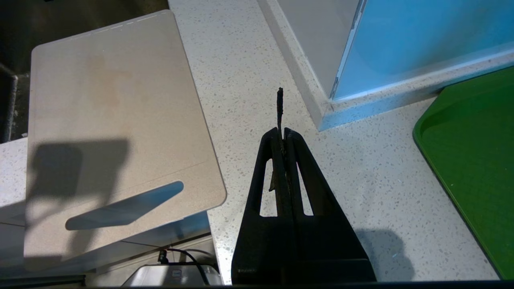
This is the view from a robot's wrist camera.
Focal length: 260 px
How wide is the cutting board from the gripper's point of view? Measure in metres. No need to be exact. Approximately 0.26 m
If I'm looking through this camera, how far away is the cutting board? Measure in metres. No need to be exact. Approximately 0.39 m
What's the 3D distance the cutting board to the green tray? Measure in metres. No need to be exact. Approximately 0.51 m
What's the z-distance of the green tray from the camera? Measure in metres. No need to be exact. Approximately 0.33 m
